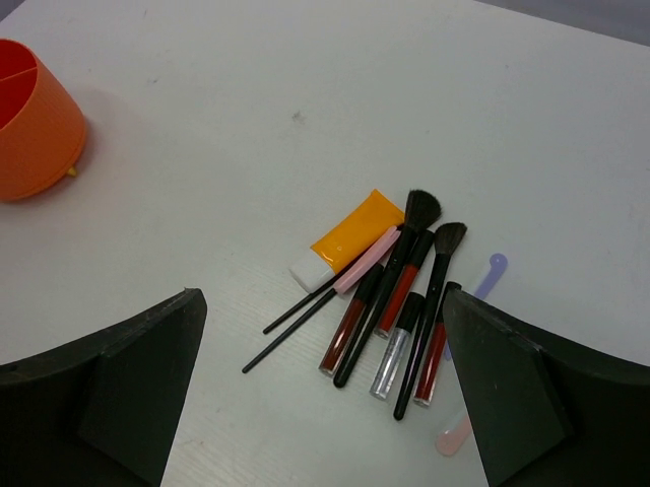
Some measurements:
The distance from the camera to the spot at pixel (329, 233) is 14 inches.
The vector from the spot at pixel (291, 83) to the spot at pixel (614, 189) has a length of 14 inches.
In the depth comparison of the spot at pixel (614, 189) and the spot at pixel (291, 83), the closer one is the spot at pixel (614, 189).
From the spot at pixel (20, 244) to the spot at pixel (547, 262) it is 20 inches.
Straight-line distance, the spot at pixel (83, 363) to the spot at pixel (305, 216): 12 inches.
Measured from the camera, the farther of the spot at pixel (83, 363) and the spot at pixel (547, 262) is the spot at pixel (547, 262).
